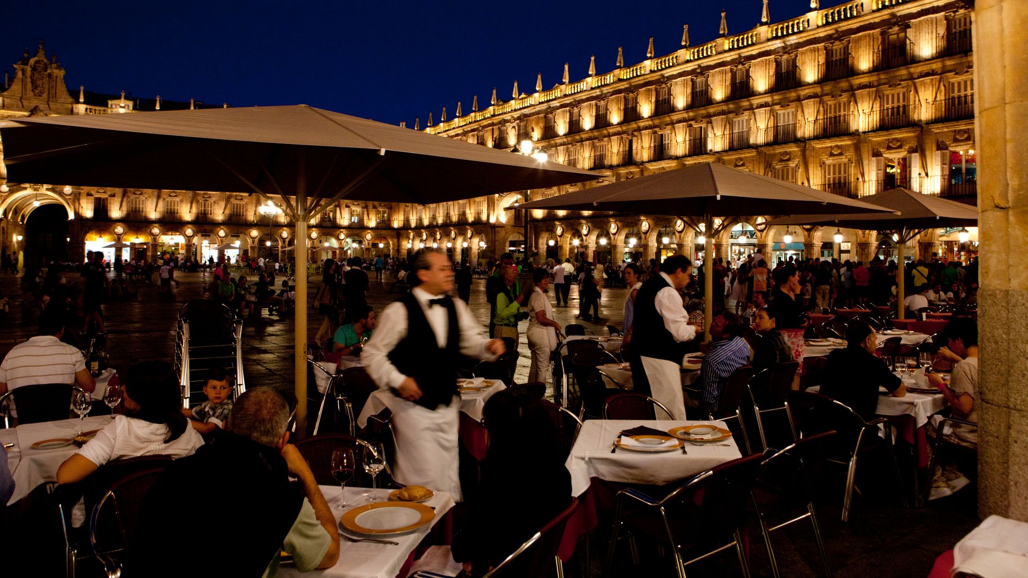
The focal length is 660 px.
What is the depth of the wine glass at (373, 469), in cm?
268.6
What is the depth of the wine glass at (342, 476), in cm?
246.7
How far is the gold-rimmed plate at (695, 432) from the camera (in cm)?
354.9
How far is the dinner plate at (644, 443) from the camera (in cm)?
331.8
